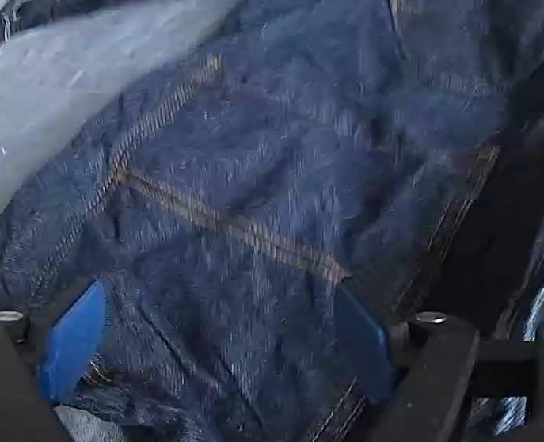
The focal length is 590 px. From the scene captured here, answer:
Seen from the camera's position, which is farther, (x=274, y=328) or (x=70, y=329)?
(x=274, y=328)

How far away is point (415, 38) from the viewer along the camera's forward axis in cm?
31.3

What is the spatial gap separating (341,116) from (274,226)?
0.070m

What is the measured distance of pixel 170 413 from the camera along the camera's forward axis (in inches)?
8.57

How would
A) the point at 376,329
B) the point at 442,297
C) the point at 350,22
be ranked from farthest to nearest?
the point at 350,22 > the point at 442,297 > the point at 376,329

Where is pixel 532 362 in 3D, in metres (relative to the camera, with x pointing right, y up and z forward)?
(0.040, -0.022, 0.083)

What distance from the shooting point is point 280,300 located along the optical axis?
23.5cm

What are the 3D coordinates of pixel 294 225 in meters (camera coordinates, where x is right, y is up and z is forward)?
(0.009, -0.002, 0.250)

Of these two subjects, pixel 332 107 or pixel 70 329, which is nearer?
pixel 70 329

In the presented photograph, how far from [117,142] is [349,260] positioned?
143 millimetres

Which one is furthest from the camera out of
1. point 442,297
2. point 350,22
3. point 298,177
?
point 350,22

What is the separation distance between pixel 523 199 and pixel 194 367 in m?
0.144

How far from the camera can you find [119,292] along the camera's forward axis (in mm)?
253

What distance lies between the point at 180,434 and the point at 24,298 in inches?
3.97

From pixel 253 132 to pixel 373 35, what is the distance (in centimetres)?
9.8

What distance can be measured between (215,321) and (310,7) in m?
0.201

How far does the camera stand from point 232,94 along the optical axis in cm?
30.6

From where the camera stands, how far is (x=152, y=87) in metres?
0.325

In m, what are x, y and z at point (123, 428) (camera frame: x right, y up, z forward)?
(-0.056, -0.081, 0.214)

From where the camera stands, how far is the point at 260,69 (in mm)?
317

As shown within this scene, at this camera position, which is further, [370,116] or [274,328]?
[370,116]

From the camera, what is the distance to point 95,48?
0.461 meters

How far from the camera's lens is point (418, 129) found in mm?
267
